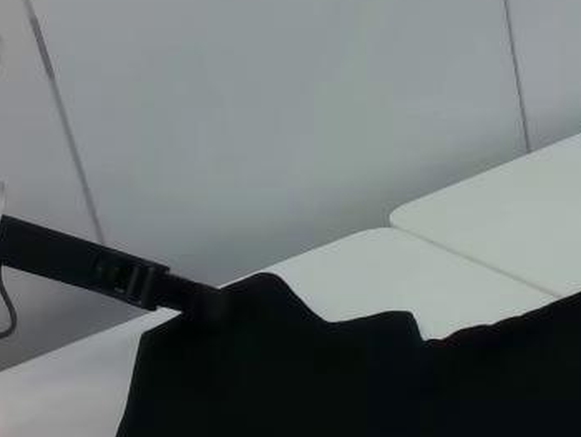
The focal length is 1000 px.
Q1. If I'm looking through this camera, how far away is pixel <261, 211>?
A1. ~832 millimeters

Q2. Say the depth of pixel <97, 384>.
A2. ~676 millimeters

Q3. I need the depth offset of pixel <415, 88> relative to pixel <520, 434>, please.
A3. ~362 millimeters

Q4. What's farther from the viewpoint: pixel <344, 171> or pixel <171, 368>?
A4. pixel <344, 171>

